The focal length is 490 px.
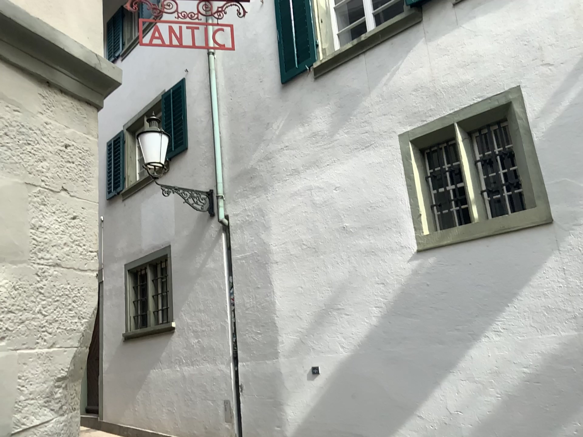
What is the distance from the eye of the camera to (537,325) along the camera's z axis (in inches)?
162

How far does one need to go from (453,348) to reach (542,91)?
2477mm

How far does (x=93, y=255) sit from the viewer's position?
6.39 feet

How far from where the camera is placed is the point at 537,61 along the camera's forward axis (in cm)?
438

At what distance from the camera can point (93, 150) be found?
2.09 meters

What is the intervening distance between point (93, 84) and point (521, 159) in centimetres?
375

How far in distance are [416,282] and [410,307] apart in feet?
0.87

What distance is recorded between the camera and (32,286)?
5.60 ft

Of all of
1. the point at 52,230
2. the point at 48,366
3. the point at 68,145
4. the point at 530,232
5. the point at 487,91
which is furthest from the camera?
the point at 487,91

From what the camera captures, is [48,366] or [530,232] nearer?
[48,366]

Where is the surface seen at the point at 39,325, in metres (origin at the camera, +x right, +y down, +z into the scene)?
(-0.86, 0.37, 1.70)

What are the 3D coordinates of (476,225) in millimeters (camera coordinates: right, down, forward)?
(1793, 63, 4605)

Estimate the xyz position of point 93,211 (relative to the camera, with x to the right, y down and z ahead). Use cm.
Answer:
(-80, -3, 201)

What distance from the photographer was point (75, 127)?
2.03 meters

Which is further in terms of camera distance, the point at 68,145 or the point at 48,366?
the point at 68,145

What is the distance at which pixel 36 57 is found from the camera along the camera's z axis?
1.88 m

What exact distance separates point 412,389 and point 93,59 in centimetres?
417

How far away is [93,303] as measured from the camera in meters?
1.92

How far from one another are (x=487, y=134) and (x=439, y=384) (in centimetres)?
244

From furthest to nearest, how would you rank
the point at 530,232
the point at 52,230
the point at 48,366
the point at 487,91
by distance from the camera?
1. the point at 487,91
2. the point at 530,232
3. the point at 52,230
4. the point at 48,366

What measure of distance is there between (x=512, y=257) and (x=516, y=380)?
105 cm

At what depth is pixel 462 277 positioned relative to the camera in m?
4.63
